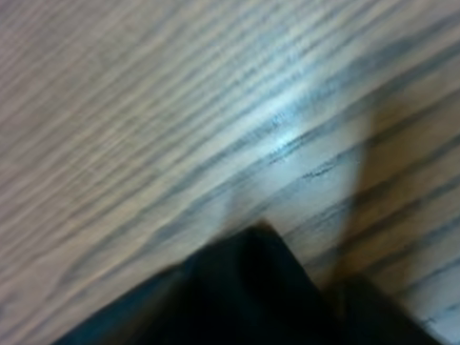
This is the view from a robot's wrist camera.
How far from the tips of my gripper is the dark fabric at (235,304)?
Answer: 1.5 centimetres.
